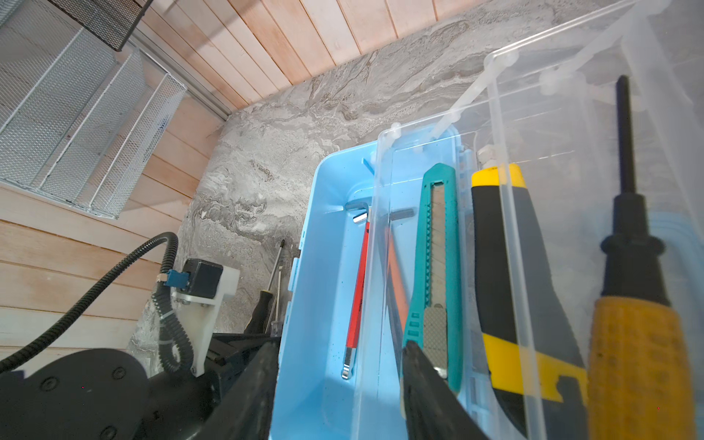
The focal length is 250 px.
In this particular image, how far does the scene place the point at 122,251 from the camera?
1.972 feet

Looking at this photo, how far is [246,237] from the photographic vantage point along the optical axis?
1.472 ft

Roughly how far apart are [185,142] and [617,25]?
82.4 cm

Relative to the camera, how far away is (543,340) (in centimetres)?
11.4

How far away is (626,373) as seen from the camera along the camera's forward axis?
0.264 feet

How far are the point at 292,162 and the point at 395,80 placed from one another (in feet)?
0.71

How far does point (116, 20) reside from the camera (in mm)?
465

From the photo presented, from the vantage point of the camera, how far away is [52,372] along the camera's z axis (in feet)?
0.41

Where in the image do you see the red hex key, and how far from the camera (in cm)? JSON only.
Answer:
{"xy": [358, 285], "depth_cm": 26.9}

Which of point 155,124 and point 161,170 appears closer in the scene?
point 155,124

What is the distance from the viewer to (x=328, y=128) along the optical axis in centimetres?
43.5

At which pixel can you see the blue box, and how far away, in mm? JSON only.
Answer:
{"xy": [304, 304], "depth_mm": 249}

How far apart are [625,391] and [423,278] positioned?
95 millimetres

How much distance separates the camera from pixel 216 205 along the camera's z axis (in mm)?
560

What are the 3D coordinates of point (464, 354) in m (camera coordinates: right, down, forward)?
(0.075, 0.075, 0.141)

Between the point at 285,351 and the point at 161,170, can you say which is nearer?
the point at 285,351

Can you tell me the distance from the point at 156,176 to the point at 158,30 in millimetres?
329

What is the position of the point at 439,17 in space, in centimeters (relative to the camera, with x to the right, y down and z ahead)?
(17.3, -30.9, 40.7)

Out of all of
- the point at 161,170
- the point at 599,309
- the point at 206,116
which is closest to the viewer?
the point at 599,309
